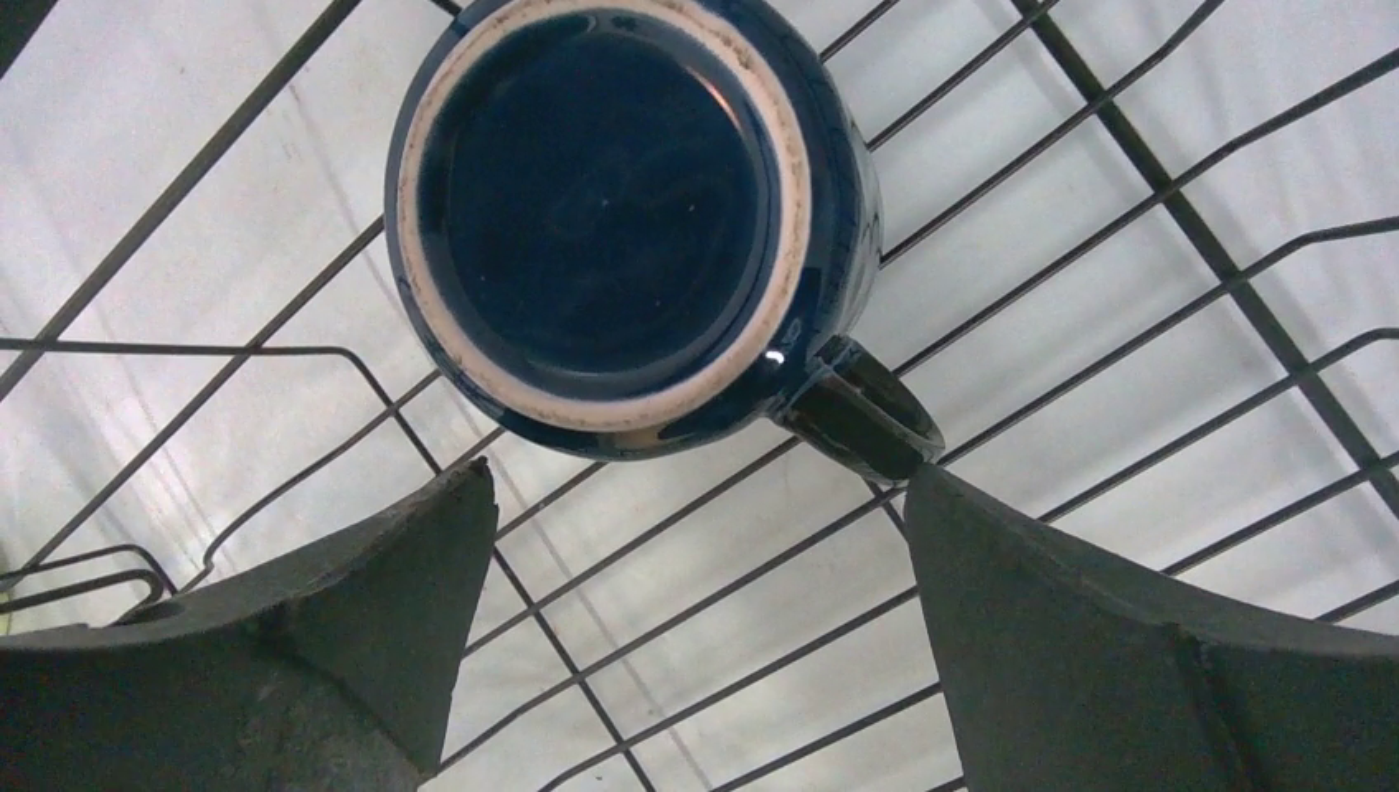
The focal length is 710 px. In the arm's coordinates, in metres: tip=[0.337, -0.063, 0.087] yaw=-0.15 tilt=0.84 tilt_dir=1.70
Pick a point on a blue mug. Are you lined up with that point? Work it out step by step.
Blue mug: pixel (634, 188)
Where the gripper would land, going straight down: (767, 432)
Gap right in the image: about 0.000 m
Gap up in the image: about 0.053 m
Image right, in the arm's axes = (cos(yaw), sin(yaw)) = (cos(-0.15), sin(-0.15)) = (0.989, -0.149)
Image up, in the arm's axes = (-sin(yaw), cos(yaw)) = (0.149, 0.989)
Move = gap right * image right + gap up * image up = 0.000 * (0.989, -0.149) + 0.053 * (0.149, 0.989) = (0.008, 0.052) m
Goal = tip + move = (0.337, -0.063) + (0.008, 0.052) = (0.345, -0.011) m
Distance to move = sqrt(0.008^2 + 0.052^2) = 0.053 m
Lined up (within 0.02 m)? 0.053 >= 0.02, so no
